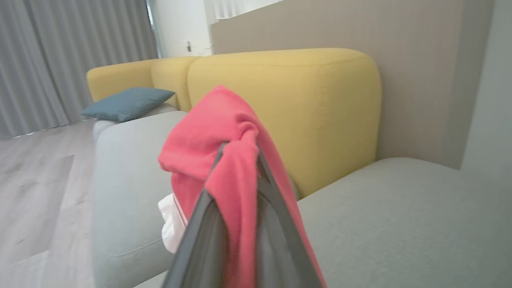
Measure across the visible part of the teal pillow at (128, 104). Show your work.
True span ≈ 50.9 cm
Opposite edges: (95, 118), (166, 90)
Span in pixels = √((166 − 95)² + (118 − 90)²) = 76 px
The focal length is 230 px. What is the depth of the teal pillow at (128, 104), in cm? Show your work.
Distance from the camera = focal length × true span / span in pixels = 230 × 50.9 / 76 = 154.0 cm
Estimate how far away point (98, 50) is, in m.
3.06
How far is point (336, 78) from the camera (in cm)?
62.1
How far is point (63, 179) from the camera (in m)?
1.57
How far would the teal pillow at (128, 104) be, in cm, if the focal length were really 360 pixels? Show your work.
Distance from the camera = focal length × true span / span in pixels = 360 × 50.9 / 76 = 241.1 cm
